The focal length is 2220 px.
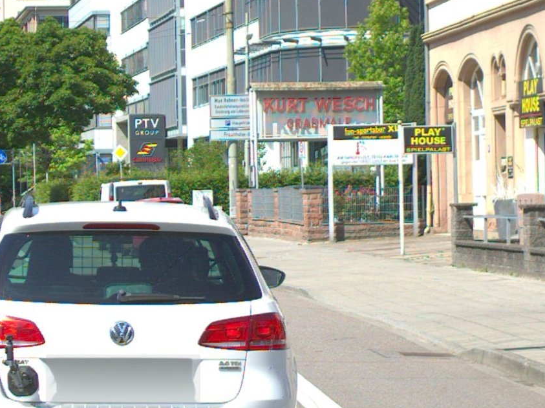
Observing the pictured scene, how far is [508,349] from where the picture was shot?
19399 millimetres

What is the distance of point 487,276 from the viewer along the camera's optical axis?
32.8 metres

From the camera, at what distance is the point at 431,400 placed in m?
15.7

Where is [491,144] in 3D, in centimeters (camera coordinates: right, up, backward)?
(512, 137, -5226)

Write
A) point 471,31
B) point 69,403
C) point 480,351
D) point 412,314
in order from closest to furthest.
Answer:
1. point 69,403
2. point 480,351
3. point 412,314
4. point 471,31

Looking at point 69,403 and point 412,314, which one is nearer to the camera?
point 69,403

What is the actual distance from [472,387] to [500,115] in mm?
34494

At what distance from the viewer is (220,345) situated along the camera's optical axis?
9612 millimetres

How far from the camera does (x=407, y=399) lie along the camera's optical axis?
1558 cm

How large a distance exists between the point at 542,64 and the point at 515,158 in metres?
3.03

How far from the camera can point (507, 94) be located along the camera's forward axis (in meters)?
48.7

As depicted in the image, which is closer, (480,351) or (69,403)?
(69,403)

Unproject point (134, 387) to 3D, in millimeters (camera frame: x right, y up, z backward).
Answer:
(-597, -787, -9549)

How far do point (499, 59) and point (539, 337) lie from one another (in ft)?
93.7

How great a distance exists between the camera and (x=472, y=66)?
2055 inches

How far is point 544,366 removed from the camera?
1790 centimetres

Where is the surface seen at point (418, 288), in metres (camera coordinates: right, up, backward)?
(2.04, -1.17, -31.06)

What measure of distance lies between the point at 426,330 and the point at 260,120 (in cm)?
5109

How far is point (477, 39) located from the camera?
5159 centimetres

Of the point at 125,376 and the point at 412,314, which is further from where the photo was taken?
the point at 412,314

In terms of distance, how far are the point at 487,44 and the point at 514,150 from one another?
339 cm

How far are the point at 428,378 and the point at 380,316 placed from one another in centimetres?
867

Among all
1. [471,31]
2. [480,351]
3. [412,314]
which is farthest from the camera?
[471,31]
